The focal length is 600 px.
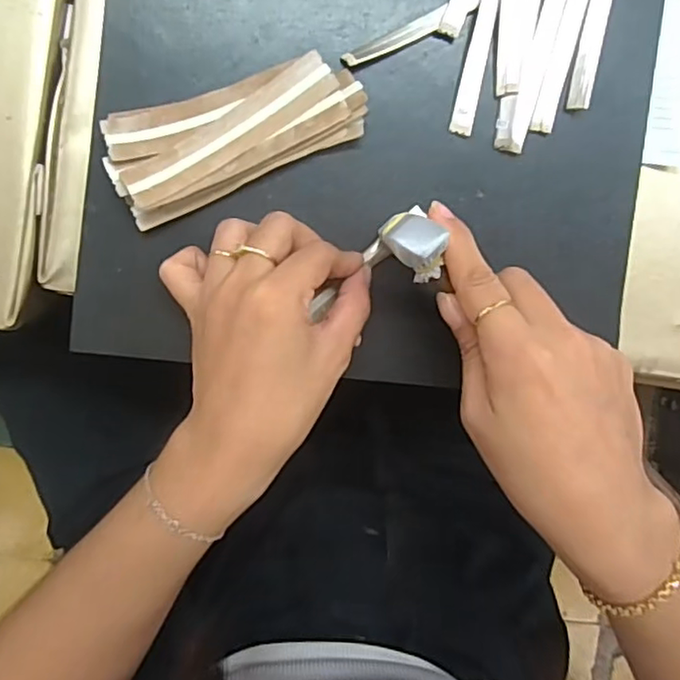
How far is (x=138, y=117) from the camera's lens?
11.81 inches

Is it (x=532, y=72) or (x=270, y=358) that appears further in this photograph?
(x=532, y=72)

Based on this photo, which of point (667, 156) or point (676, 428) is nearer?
point (667, 156)

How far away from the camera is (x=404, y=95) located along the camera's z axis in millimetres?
316

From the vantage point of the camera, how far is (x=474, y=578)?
42.3 cm

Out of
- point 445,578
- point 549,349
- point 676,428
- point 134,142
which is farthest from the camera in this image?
point 676,428

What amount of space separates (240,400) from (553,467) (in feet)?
0.435

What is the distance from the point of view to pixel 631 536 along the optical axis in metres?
0.266

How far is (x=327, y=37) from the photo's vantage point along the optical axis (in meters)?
0.307

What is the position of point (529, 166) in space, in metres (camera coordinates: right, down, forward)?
(0.104, -0.097, 0.328)

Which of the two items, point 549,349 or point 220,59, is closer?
point 549,349

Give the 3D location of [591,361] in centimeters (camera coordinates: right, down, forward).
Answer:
(10.6, 0.8, 26.6)

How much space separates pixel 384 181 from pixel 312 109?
0.055 meters

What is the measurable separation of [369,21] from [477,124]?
0.265 feet

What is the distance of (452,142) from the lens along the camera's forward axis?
32.2 centimetres

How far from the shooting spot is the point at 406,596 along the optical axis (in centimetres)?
39.2

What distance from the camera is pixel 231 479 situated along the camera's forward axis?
0.896 feet

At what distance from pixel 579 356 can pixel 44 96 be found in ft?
1.024

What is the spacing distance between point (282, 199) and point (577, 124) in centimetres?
16.7

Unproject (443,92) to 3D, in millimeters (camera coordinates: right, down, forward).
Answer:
(56, -135, 316)

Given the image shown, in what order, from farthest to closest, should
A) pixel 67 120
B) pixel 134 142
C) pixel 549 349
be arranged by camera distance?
pixel 67 120
pixel 134 142
pixel 549 349

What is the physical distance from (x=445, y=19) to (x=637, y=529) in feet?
0.846

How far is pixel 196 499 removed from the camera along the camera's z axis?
0.278 metres
